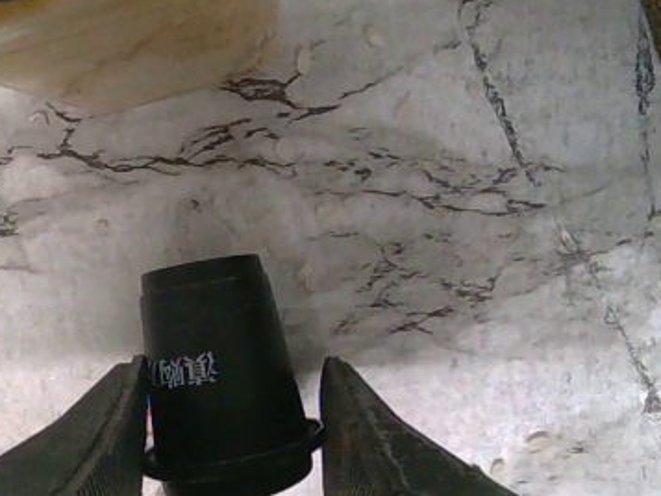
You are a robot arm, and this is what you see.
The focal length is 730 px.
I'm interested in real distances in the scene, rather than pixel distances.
Distance from the spot at <269, 121> to the spot at <15, 191>? Use a full sentence.
The distance separating the spot at <15, 191> and the spot at <269, 121> is roughly 56 mm.
How far do you reckon the spot at <219, 380> is from the spot at <367, 123>? Use a full sentence.
Taking depth into account, the spot at <219, 380> and the spot at <367, 123> are 62 mm apart.
Give the 3D distance separating the spot at <184, 402> and the spot at <93, 348>. Use a full sentence.
The direct distance between the spot at <184, 402> and the spot at <93, 348> works out to 39 mm.
At what distance from the camera does the spot at <219, 380> appear? Use a full sentence.
The distance from the camera to the spot at <219, 380> is 127 mm.
I want to know how far the spot at <269, 121> is from the camera. Tell me briefly.
The scene depth at the spot at <269, 121> is 152 mm.
What distance separates the spot at <441, 223> from the camera? Use a full sentence.
Judging by eye, the spot at <441, 223> is 157 mm from the camera.
Does the spot at <184, 402> lie beyond 300 mm of the camera? (yes/no)
no
